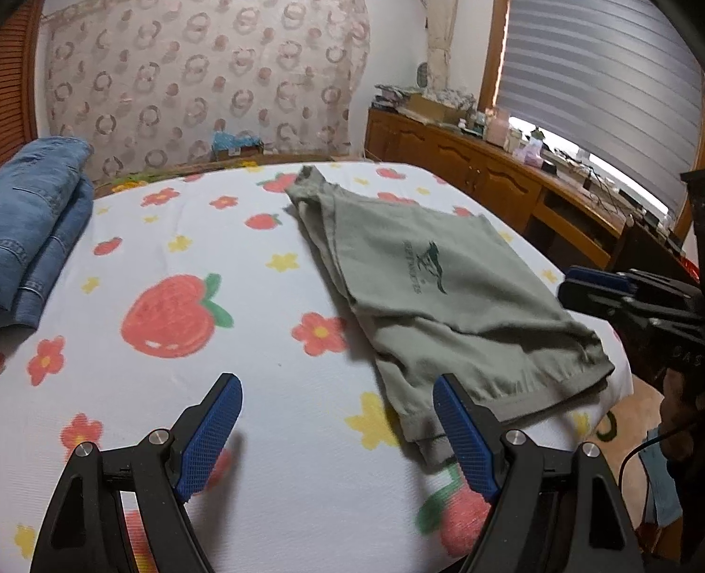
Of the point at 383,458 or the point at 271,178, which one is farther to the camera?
the point at 271,178

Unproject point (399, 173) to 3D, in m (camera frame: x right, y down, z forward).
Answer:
(0.079, -0.188, 0.458)

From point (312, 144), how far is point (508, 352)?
2.158m

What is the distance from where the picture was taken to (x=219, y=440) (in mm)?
86

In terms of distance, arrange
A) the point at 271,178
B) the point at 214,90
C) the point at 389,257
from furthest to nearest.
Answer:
1. the point at 214,90
2. the point at 271,178
3. the point at 389,257

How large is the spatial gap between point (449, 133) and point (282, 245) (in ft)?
5.251

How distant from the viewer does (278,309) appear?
18.9cm

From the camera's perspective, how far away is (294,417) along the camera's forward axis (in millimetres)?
133

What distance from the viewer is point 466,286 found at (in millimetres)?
205

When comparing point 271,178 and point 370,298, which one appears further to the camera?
point 271,178

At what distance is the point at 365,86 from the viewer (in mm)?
1855

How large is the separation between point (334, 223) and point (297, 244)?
0.045 meters

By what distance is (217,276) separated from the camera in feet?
0.669

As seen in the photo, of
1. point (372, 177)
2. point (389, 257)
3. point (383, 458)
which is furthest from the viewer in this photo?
point (372, 177)

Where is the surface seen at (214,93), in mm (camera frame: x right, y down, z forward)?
(-880, -1300, 1464)

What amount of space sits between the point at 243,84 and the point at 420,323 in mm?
2070

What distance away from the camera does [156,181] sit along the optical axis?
1.012m

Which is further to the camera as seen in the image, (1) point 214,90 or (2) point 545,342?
(1) point 214,90

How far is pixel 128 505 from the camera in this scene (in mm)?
75

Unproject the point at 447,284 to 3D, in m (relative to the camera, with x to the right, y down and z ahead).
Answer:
(0.069, -0.002, 0.207)

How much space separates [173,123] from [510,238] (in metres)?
2.041

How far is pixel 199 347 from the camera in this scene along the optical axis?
154 mm

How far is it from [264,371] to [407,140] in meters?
1.944
